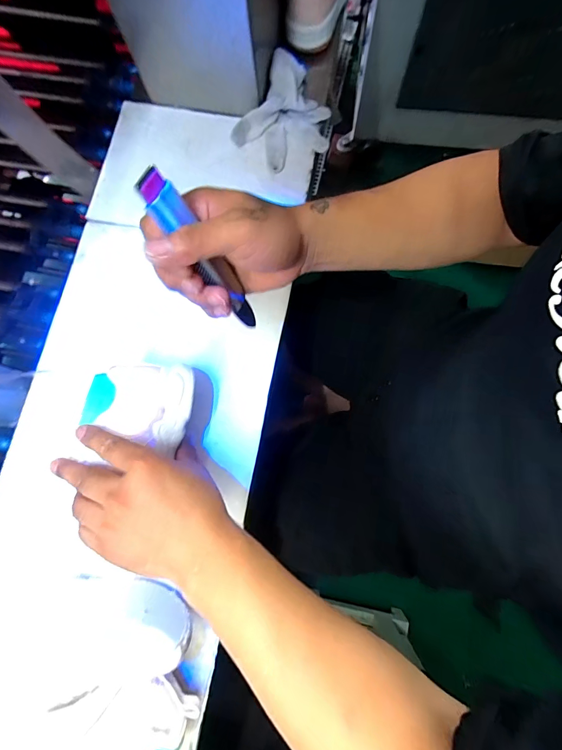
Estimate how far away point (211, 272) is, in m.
0.261
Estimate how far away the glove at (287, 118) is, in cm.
48.7
